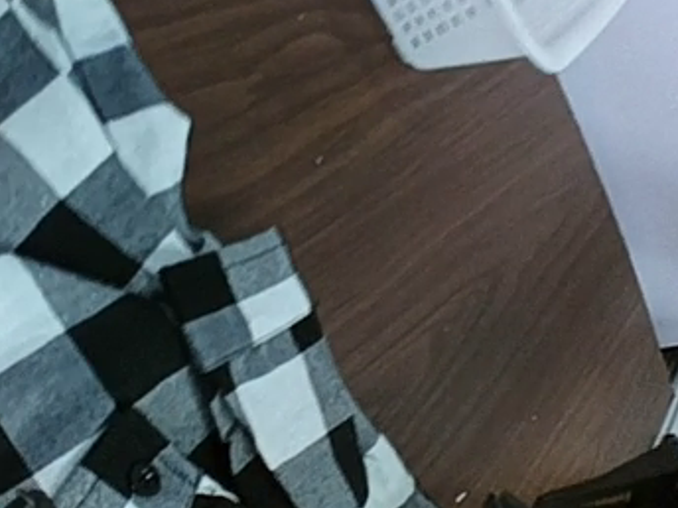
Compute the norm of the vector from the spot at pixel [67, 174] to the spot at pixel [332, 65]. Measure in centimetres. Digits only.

19.9

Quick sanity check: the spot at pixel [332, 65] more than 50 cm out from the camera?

No

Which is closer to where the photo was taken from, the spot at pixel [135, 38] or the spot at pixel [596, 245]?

spot at pixel [135, 38]

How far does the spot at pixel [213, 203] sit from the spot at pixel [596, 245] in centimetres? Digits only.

40.8

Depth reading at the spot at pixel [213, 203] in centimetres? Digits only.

30.8

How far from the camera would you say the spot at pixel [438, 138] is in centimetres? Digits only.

44.3

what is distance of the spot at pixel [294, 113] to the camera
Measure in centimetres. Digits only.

35.6

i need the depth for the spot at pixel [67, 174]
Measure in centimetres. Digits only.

23.1

